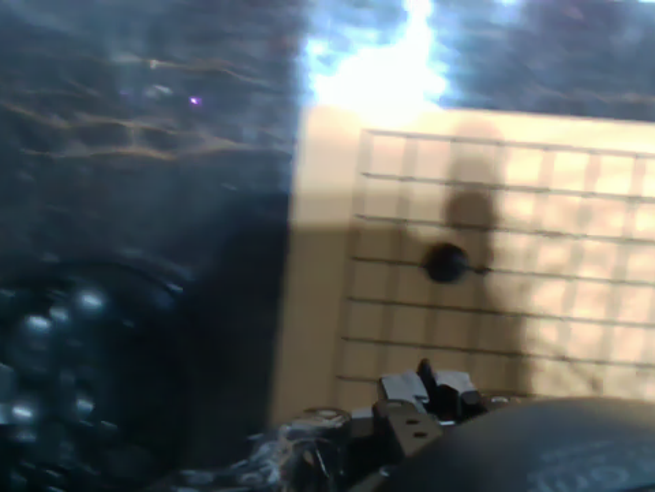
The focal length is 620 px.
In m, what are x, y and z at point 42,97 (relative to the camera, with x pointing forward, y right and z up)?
(0.318, -0.147, 0.076)

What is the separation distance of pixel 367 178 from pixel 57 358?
17.6cm

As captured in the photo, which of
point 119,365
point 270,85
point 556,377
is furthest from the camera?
point 556,377

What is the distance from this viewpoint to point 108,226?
0.327 metres

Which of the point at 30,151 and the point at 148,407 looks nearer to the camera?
the point at 148,407

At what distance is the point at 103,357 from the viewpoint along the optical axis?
29.0 cm

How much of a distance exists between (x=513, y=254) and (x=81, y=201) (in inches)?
9.09

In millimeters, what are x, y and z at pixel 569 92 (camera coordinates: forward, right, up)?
(320, 124, 79)

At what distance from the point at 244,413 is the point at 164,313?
84 millimetres

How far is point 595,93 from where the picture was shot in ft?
1.051

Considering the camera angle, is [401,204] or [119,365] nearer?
[119,365]

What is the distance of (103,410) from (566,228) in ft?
0.827

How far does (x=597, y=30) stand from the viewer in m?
0.316

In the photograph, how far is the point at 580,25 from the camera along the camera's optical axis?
31.6 centimetres

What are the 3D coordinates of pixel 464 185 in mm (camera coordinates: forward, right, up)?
(326, 72, 32)

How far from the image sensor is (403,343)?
1.106 feet

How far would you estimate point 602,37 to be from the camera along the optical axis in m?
0.317

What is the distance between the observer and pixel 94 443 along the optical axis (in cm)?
29.8

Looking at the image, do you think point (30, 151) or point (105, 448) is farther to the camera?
point (30, 151)

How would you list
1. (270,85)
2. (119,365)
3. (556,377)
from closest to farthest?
(119,365), (270,85), (556,377)

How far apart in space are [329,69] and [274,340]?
14.7 centimetres

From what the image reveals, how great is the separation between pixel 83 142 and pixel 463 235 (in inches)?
8.07

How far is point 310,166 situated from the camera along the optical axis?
324 millimetres
